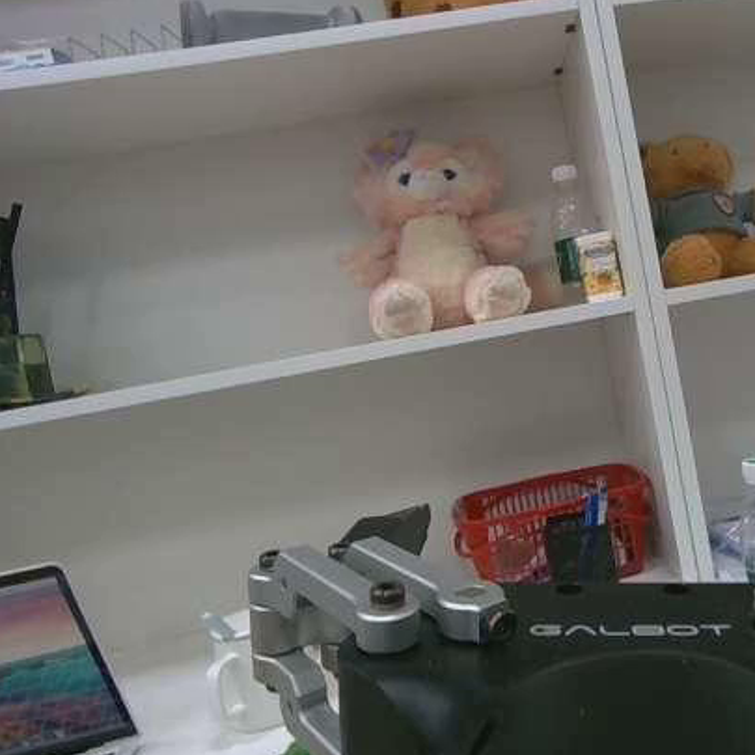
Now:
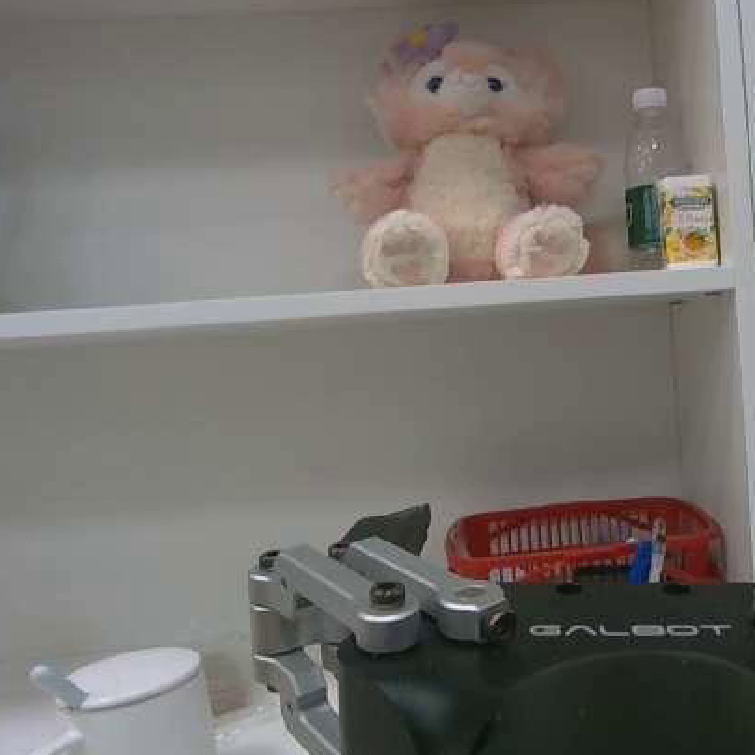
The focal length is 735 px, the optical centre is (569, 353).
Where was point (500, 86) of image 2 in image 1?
[453, 175]
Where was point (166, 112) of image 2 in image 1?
[197, 214]
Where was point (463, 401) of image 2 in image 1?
[451, 409]
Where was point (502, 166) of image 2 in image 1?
[461, 235]
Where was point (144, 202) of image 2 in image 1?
[188, 285]
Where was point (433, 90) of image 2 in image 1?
[404, 184]
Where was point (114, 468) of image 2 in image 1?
[190, 491]
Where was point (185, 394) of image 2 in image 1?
[238, 428]
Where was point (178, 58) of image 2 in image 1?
[200, 171]
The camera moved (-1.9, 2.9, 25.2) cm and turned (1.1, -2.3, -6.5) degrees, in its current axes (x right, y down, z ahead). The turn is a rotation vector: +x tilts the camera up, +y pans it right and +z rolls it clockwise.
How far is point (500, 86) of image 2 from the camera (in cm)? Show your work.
Same point in image 1: (453, 175)
Lens distortion: small
With the camera's turn undone = (453, 175) rotated by (-1.1, 2.3, 6.5) degrees = (503, 180)
Parallax in y = 180 - 86 = 94 px
Pixels from centre = 180 - 353 = -173 px
Depth = (focal length · move down - pixels from centre · move ahead) / parallax = (735 · 2.9 - (-173) · 25.2) / 94 = (2131.5 - (-4359.6)) / 94 = 6491.1 / 94 = 69.1 cm
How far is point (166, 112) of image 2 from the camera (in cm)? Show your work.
Same point in image 1: (197, 214)
Lens distortion: small
With the camera's turn undone = (197, 214) rotated by (-1.1, 2.3, 6.5) degrees = (251, 192)
Parallax in x = 251 - 166 = 85 px
Pixels from centre = 251 - 569 = -318 px
Depth = (focal length · move right - pixels from centre · move ahead) / parallax = (735 · (-1.9) - (-318) · 25.2) / 85 = (-1396.5 - (-8013.6)) / 85 = 6617.1 / 85 = 77.8 cm
